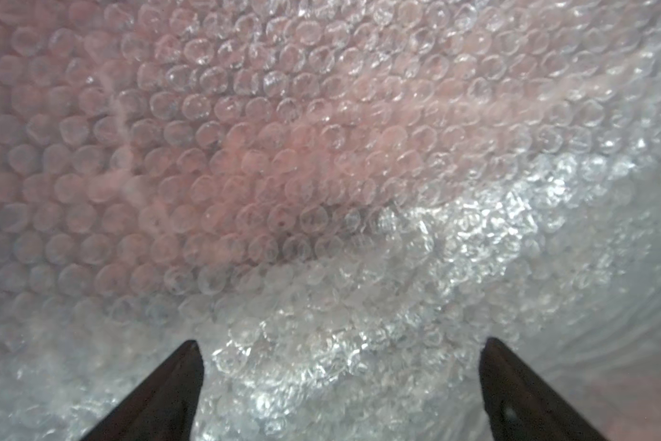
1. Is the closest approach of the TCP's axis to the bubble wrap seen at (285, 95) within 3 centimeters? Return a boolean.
False
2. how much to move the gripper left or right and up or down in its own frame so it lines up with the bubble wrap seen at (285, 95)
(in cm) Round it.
2 centimeters left and 6 centimeters up.
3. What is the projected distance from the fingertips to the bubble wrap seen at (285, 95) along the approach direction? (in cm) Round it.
5 centimeters.
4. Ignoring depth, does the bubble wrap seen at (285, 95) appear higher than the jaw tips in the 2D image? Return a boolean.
True.
